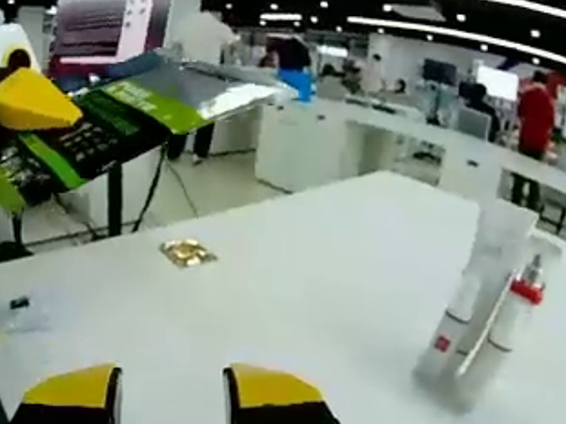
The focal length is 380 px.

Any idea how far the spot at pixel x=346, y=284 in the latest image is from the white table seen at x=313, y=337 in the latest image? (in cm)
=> Approximately 13.3 cm.
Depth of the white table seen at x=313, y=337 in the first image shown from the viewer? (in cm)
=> Approximately 40.8 cm.
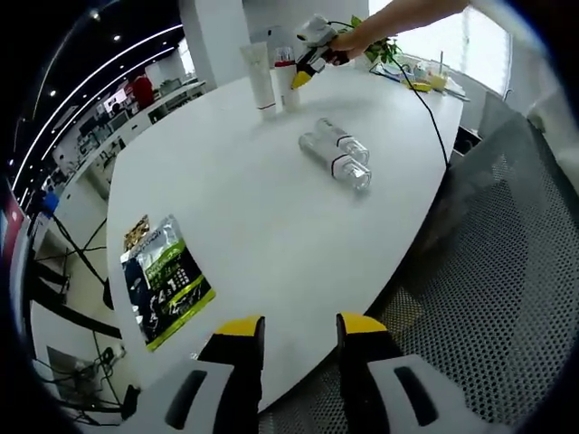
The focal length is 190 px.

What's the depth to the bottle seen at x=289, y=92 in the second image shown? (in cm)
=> Approximately 34.7 cm.
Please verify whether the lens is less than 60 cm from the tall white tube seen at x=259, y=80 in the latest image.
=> Yes.
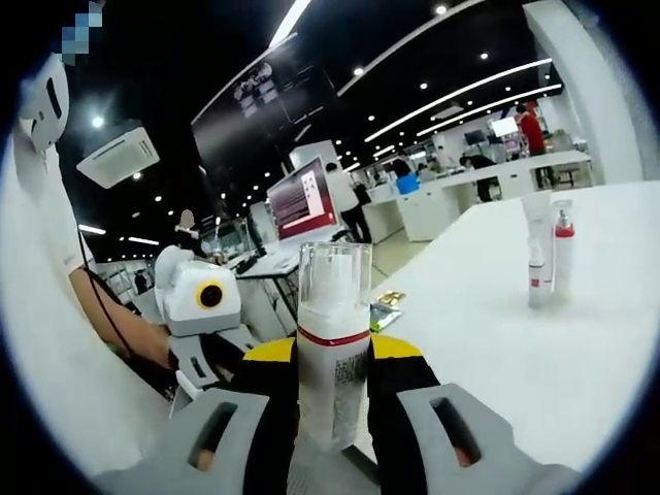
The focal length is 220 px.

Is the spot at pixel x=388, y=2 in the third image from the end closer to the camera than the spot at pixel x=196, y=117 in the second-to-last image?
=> No.
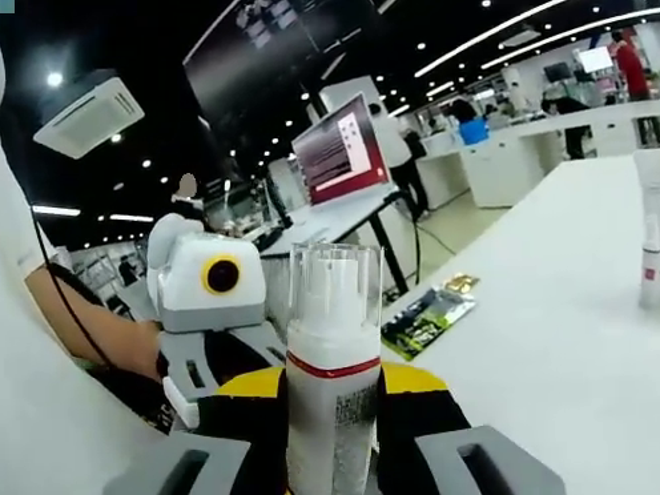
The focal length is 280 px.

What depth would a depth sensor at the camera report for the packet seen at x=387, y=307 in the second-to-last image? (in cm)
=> Approximately 48.4 cm.
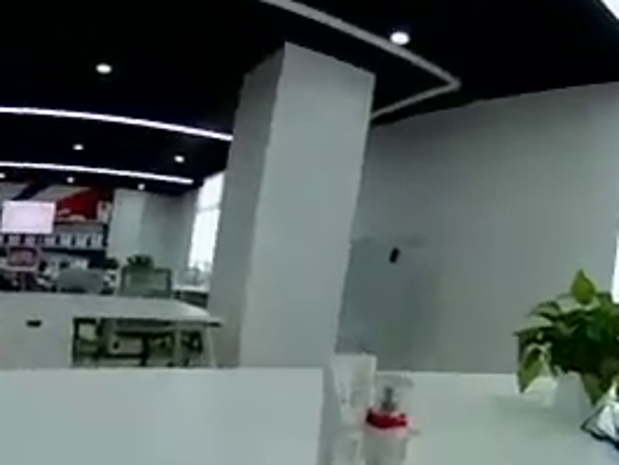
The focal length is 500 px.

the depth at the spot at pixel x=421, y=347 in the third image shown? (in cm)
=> Approximately 31.8 cm.
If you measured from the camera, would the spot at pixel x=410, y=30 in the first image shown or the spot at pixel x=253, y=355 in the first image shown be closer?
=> The spot at pixel x=253, y=355 in the first image shown.
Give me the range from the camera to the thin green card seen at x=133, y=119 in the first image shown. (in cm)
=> Approximately 15.7 cm.
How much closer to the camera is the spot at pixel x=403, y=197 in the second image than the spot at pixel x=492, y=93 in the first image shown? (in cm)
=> 413.7 cm.
